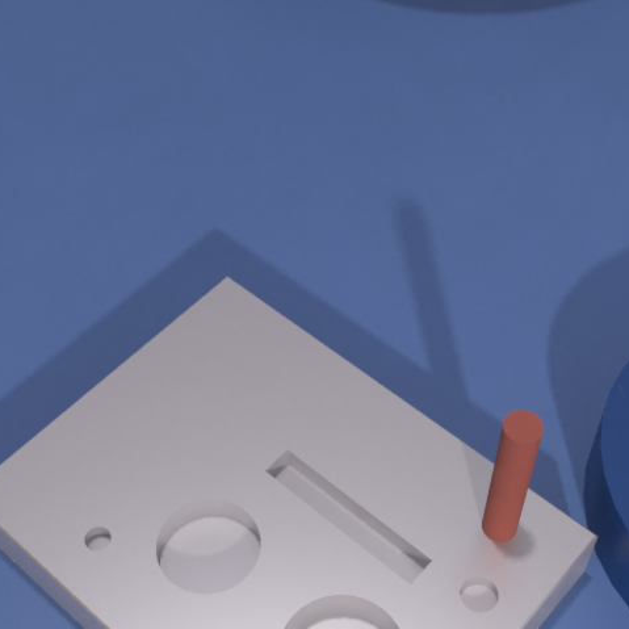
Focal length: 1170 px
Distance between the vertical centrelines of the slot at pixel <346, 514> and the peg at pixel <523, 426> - 35 mm
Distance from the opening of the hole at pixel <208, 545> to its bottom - 8 mm
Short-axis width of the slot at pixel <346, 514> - 8 mm
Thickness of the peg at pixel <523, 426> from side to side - 8 mm
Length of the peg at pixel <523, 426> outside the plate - 43 mm
